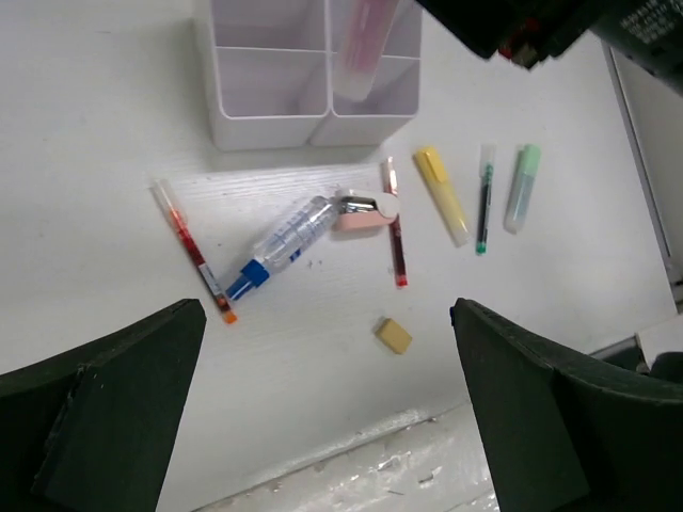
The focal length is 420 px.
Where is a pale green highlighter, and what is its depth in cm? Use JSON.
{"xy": [521, 188], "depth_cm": 52.3}
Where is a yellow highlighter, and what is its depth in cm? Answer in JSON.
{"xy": [442, 195], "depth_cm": 47.5}
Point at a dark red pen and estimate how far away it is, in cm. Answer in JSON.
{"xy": [397, 243], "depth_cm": 44.6}
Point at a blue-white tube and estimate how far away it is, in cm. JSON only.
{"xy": [286, 240], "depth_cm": 37.7}
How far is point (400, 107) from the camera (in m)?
0.423
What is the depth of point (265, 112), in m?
0.414
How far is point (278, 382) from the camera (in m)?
0.382
